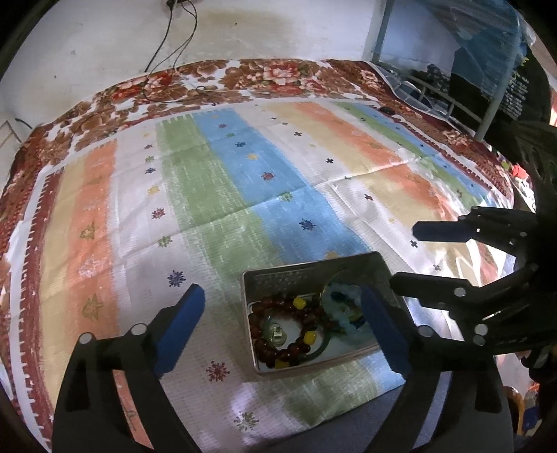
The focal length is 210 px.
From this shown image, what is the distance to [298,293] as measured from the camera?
0.229 metres

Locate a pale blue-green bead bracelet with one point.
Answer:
[342, 310]

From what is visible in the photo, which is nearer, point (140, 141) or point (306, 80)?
point (140, 141)

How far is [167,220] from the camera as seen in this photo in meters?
0.279

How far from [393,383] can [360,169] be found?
15.48 inches

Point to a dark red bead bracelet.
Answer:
(288,331)

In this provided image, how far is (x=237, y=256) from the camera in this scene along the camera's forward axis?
26.3cm

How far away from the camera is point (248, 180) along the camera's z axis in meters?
0.349

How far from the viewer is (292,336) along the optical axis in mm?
207

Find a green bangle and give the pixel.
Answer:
[315,353]

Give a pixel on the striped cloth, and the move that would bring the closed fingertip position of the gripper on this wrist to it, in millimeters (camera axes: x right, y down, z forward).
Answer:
(215, 194), offset (-105, -90, 191)

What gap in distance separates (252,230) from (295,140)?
0.271 metres

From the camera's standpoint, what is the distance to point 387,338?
7.7 cm

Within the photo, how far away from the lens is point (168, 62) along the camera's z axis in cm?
62.3

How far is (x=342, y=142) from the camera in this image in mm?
484

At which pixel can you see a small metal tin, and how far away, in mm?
(309,272), 204 mm

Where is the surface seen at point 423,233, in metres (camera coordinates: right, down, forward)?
(0.122, 0.003, 0.156)

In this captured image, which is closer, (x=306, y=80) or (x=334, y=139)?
(x=334, y=139)

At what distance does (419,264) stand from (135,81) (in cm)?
113.6

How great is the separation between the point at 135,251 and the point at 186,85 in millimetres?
732

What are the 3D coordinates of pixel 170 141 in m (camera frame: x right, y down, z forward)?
(-0.255, -0.200, 0.409)

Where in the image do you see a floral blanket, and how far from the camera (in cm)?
(264,75), 72.4 cm

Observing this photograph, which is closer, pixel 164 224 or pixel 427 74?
pixel 164 224
